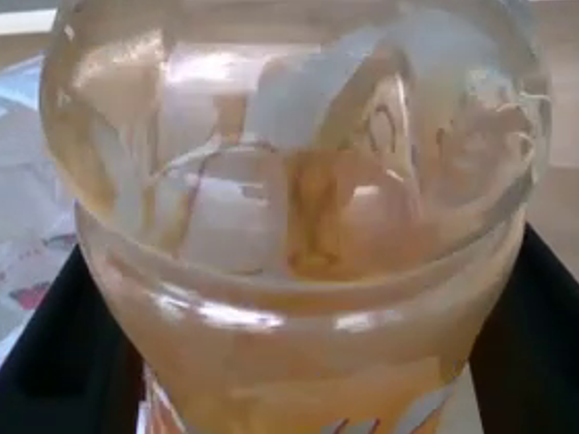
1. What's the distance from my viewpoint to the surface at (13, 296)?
approximately 18.5 inches
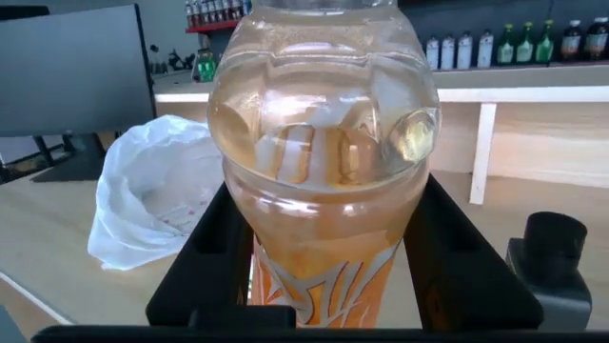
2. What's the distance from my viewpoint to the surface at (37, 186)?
approximately 32.0 inches
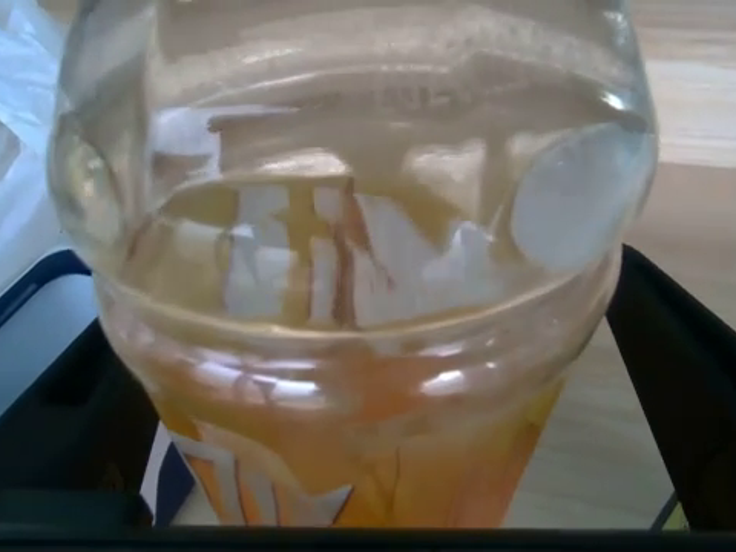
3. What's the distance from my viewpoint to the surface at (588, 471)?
approximately 7.5 inches
